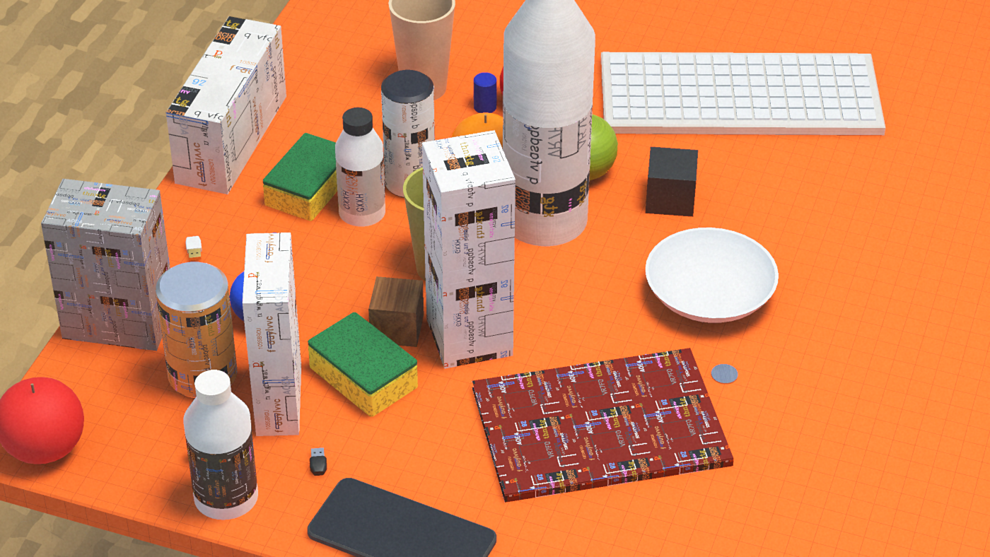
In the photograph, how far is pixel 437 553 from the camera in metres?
1.94

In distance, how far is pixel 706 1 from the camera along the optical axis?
8.384 ft

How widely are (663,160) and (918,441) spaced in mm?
412

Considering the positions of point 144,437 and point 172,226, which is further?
point 172,226

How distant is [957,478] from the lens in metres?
2.02

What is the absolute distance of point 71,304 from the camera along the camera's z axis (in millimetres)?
2111

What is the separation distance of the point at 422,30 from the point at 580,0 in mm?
285

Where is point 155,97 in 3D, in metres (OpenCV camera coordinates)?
(-0.551, -0.295, 3.591)

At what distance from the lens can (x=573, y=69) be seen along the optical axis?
6.893 feet

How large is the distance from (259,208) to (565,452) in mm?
466

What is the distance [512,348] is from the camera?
6.973 ft

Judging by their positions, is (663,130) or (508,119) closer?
(508,119)

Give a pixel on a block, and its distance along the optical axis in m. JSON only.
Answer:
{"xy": [672, 181], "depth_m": 2.251}

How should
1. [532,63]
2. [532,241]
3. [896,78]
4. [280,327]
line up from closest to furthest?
1. [280,327]
2. [532,63]
3. [532,241]
4. [896,78]

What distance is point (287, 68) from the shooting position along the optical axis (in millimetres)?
2461

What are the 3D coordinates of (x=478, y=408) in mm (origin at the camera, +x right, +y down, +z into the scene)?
(-16, 122, 2081)

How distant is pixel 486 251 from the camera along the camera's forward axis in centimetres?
202.9

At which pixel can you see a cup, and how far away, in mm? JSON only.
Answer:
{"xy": [423, 37], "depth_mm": 2347}

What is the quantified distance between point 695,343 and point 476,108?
0.41m
